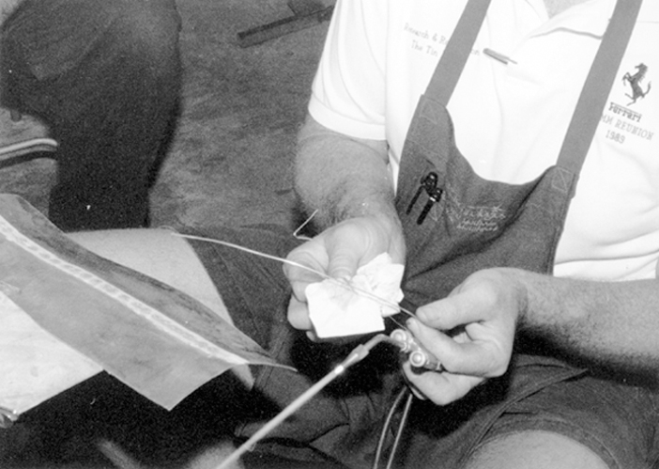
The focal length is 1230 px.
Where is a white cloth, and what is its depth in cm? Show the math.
Pixel: (356, 300)
Endpoints: (312, 323), (402, 275)
Span in pixels = √((402 − 312)² + (323 − 275)²) = 102 px
Actual span ≈ 8.7 cm
Distance = focal length × actual span ÷ span in pixels = 1230 × 8.7 ÷ 102 = 104.9 cm
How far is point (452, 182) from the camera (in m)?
1.262
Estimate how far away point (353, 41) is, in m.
1.357
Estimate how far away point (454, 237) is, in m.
1.268
